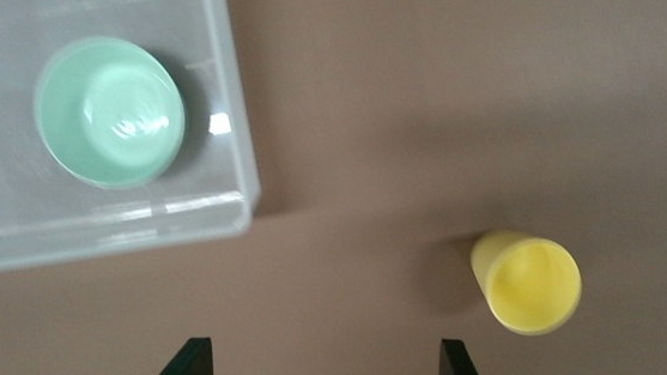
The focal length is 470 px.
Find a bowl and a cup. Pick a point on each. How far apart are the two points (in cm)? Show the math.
Bowl: at (110, 112), depth ≈ 41.8 cm
Cup: at (525, 283), depth ≈ 43.4 cm
Difference in the image plane ≈ 41.2 cm
Depth difference = 43.4 − 41.8 = 1.6 cm
Total distance = √(difference in the image plane² + depth difference²) = √(41.2² + 1.6²) = 41.2 cm
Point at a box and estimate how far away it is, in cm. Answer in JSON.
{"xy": [232, 109], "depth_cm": 36.4}
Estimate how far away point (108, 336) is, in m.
0.450
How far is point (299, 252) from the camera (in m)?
0.442
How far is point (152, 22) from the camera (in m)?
0.408
